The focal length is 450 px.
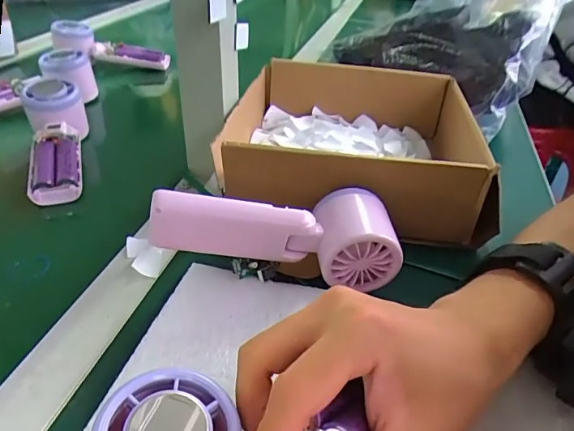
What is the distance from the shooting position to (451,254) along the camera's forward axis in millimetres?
358

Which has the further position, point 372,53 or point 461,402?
point 372,53

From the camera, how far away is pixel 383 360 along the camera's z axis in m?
0.174

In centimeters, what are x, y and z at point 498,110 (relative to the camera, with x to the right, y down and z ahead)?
(22.5, -11.2, 48.2)

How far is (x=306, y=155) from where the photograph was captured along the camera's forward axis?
324 mm

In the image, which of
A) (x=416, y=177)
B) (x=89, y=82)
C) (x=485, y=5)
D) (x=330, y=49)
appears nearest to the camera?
(x=416, y=177)

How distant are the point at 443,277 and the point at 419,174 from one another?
0.079 meters

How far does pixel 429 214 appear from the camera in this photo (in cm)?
34.5

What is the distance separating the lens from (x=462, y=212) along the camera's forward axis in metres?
0.340

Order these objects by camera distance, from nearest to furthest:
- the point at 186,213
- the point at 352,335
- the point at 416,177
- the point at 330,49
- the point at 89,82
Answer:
the point at 352,335 → the point at 186,213 → the point at 416,177 → the point at 89,82 → the point at 330,49

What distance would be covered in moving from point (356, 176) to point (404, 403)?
7.28 inches

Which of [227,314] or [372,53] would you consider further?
[372,53]

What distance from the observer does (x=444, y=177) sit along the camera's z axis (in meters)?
0.327

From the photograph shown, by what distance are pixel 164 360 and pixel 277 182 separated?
0.151m

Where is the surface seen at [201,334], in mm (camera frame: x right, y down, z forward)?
(-52, 72, 274)

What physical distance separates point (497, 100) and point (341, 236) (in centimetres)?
29.0

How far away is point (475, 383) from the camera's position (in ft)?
0.632

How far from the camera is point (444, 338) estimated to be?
0.194 metres

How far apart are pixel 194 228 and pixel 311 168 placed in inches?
3.76

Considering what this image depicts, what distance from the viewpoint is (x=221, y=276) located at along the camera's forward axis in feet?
1.033

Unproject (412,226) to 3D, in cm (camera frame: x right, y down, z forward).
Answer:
(9.8, 0.9, 35.5)

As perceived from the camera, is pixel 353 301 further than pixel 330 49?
No

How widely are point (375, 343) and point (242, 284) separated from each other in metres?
0.150
